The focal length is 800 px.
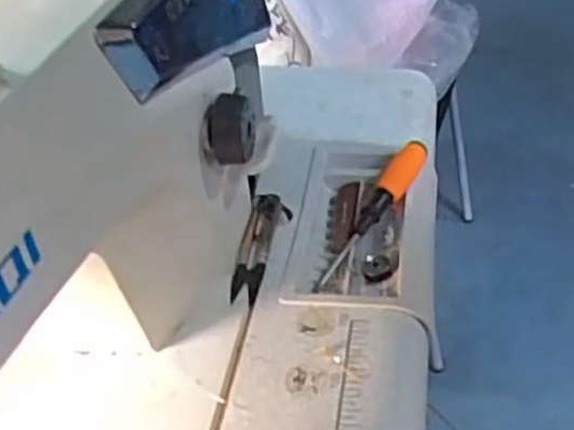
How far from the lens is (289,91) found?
2.332ft

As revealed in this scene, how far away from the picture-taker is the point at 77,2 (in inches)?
15.48

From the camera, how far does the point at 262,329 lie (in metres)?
0.503

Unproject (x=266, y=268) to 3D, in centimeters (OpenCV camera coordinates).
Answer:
(-1.3, 3.6, 54.7)

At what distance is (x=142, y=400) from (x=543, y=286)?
1205mm

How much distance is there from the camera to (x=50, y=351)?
50.5 centimetres

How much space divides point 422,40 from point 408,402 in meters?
0.916

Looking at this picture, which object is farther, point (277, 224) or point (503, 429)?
point (503, 429)

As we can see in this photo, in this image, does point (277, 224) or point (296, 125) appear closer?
point (277, 224)

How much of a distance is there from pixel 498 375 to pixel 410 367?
908 mm

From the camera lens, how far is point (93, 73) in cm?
38.4

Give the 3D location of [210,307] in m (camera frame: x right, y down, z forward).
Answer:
(-0.048, 0.058, 0.514)

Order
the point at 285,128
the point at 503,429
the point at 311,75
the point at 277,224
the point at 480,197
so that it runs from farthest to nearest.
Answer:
the point at 480,197 → the point at 503,429 → the point at 311,75 → the point at 285,128 → the point at 277,224

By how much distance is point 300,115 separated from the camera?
27.22 inches

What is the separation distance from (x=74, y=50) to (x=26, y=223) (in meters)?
0.091

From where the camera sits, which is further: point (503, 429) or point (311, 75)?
point (503, 429)

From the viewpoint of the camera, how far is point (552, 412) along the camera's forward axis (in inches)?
48.93

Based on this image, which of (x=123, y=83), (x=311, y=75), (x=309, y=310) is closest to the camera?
(x=123, y=83)

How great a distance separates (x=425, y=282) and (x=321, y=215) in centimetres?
13.1

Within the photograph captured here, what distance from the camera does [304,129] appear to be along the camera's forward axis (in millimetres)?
680

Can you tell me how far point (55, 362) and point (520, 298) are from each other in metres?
1.171

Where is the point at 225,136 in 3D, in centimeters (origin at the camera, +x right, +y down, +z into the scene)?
(-3.6, -4.7, 48.1)

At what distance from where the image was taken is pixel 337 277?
55.3 centimetres
